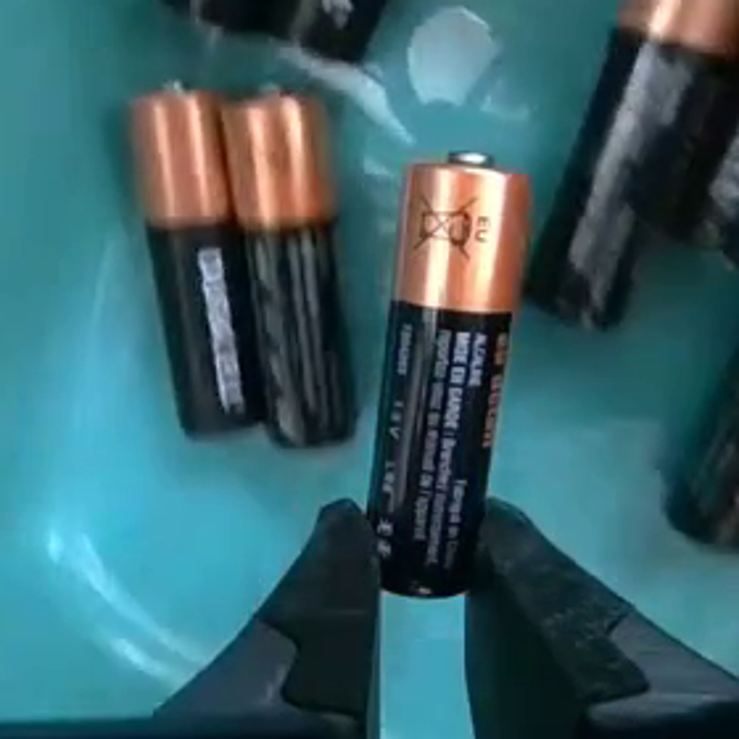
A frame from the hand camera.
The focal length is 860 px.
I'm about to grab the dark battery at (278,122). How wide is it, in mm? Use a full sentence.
In reality, the dark battery at (278,122) is 12 mm wide.

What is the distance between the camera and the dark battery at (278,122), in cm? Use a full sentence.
The camera is separated from the dark battery at (278,122) by 11.4 cm.

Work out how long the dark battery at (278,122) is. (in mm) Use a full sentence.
The estimate for the length of the dark battery at (278,122) is 50 mm.

